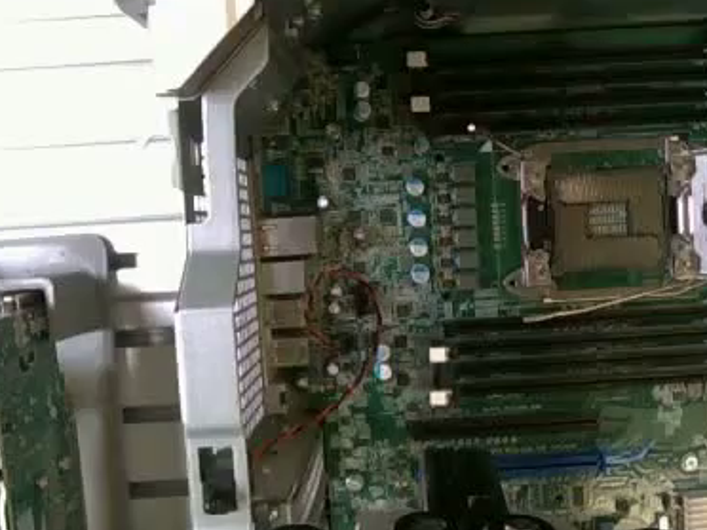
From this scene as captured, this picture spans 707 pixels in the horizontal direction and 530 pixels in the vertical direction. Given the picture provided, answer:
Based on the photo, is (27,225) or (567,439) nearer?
(567,439)

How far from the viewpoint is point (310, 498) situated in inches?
12.46

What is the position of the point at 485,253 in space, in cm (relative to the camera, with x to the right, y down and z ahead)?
(6.4, -0.5, 36.0)

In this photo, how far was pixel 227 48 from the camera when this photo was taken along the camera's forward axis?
0.22 m

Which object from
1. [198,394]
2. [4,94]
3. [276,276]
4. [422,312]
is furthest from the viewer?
[4,94]

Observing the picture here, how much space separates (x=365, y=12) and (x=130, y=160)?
15.1 centimetres

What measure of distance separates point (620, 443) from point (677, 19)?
8.13 inches

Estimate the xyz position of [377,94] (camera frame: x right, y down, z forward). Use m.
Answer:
(0.012, -0.082, 0.359)

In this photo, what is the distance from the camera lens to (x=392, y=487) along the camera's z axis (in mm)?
368

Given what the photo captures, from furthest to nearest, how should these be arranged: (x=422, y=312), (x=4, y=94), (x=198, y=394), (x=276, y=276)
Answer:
1. (x=4, y=94)
2. (x=422, y=312)
3. (x=276, y=276)
4. (x=198, y=394)

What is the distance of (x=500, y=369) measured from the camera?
360mm

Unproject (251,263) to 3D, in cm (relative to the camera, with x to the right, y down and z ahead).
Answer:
(-4.2, -0.1, 31.5)

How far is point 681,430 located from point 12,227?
1.155 feet

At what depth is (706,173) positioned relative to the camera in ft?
1.14

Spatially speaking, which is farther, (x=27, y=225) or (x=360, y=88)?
(x=27, y=225)

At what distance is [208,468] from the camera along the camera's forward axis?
0.22 m

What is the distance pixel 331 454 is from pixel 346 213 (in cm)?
11.9

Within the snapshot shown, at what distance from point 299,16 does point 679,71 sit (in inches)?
7.31

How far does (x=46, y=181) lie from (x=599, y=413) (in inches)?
11.85

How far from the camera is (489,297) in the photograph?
1.184 ft

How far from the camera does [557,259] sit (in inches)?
14.05

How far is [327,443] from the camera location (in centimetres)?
36.9
